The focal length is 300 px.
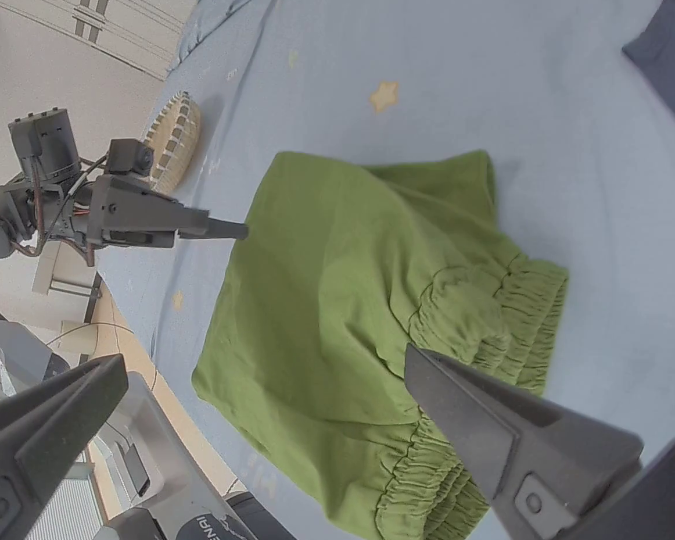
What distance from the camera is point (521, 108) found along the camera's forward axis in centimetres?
19.4

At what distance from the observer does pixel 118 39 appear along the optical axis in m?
1.339

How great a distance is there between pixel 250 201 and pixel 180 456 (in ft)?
1.141

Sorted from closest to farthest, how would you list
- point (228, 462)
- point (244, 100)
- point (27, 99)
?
point (228, 462)
point (244, 100)
point (27, 99)

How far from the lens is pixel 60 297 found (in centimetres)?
243.0

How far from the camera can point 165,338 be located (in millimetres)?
457

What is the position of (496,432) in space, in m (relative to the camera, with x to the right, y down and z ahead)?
(0.038, 0.038, 0.066)

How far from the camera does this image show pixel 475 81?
0.715ft

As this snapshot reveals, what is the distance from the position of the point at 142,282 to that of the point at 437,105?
2.134 feet

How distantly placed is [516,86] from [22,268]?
12.492ft

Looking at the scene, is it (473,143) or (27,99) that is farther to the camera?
(27,99)

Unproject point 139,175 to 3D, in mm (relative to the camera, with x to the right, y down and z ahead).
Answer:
(-173, -79, 217)

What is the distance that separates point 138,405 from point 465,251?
19.56 inches

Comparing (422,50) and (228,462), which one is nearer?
(422,50)

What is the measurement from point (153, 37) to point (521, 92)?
7.324 feet

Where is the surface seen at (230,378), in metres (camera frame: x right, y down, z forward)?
(-0.086, 0.094, 0.242)

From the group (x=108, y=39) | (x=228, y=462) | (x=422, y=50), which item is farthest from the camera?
(x=108, y=39)

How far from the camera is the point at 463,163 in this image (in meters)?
0.208

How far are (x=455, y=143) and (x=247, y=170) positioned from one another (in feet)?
0.951

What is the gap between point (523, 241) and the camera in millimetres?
188

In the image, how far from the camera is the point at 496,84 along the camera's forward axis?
20.7 cm

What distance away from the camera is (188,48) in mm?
842
